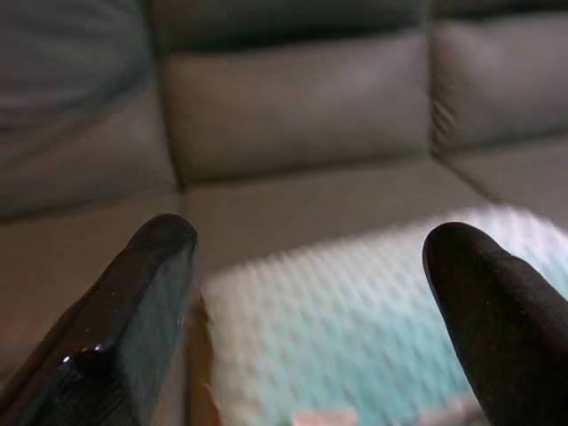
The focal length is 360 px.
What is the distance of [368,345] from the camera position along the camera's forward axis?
31.8cm

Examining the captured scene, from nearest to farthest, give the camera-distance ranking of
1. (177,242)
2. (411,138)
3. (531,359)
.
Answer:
1. (531,359)
2. (177,242)
3. (411,138)

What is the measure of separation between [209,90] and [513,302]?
812mm

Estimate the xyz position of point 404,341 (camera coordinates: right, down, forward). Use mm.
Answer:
(103, 115, 323)

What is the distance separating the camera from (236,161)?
81.3 cm

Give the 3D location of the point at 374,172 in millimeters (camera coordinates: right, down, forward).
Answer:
(195, -90, 821)

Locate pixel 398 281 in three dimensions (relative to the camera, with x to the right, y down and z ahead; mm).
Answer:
(111, 69, 363)

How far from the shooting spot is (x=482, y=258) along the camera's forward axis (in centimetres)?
8.0

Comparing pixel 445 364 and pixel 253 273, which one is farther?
pixel 253 273

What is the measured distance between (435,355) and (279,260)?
0.19 metres

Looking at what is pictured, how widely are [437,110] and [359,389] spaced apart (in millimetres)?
727

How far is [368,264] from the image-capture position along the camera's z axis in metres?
0.39

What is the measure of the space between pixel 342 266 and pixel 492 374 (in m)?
0.32

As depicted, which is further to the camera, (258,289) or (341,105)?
(341,105)

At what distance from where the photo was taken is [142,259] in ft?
0.24

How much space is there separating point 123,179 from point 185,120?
185mm

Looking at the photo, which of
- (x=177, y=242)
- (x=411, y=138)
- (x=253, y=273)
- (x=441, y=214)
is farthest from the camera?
(x=411, y=138)

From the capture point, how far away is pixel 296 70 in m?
0.80

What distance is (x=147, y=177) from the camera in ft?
2.61

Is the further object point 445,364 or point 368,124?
point 368,124

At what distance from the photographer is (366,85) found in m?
0.80

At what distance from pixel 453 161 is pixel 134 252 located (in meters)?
0.89

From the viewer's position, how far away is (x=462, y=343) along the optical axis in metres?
0.08
